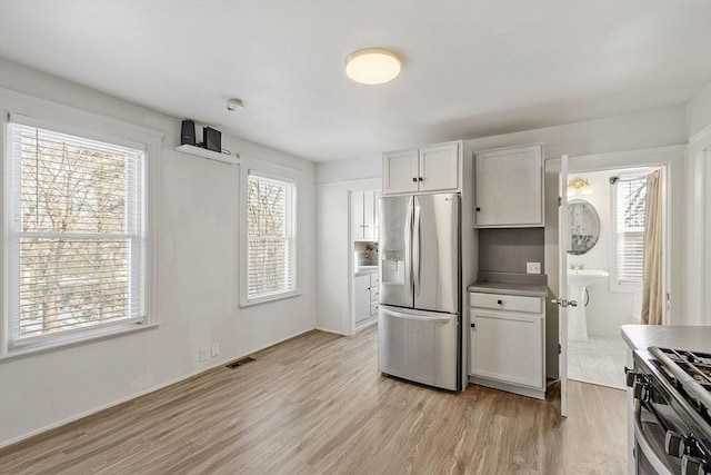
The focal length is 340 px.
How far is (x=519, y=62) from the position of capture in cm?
212

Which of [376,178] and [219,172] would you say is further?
[376,178]

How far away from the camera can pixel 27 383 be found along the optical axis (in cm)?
224

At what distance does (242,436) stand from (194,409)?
604mm

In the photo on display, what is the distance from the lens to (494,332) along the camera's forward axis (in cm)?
303

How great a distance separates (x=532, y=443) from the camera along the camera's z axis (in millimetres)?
2244

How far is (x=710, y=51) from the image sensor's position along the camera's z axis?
199cm

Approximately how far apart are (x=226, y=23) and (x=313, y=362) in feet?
10.5

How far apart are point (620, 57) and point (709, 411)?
81.8 inches

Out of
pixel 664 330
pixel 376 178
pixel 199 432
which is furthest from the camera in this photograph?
pixel 376 178

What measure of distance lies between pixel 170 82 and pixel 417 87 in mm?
1796

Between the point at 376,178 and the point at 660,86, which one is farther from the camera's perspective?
the point at 376,178

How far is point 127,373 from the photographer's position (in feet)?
9.09

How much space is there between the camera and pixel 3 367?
2154 millimetres

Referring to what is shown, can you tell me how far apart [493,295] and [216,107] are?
295 centimetres

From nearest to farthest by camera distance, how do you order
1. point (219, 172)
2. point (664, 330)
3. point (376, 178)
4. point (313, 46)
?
point (664, 330) < point (313, 46) < point (219, 172) < point (376, 178)

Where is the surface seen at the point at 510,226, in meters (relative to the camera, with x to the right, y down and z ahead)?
(1.46, -0.10, 3.17)

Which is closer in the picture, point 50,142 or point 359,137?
point 50,142

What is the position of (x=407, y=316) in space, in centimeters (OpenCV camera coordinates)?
(49, 75, 320)

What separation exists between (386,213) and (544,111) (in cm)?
164

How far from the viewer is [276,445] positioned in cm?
224

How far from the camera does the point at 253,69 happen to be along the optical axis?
7.34ft

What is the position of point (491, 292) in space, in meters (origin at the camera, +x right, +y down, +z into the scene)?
(1.23, 0.49, 3.03)
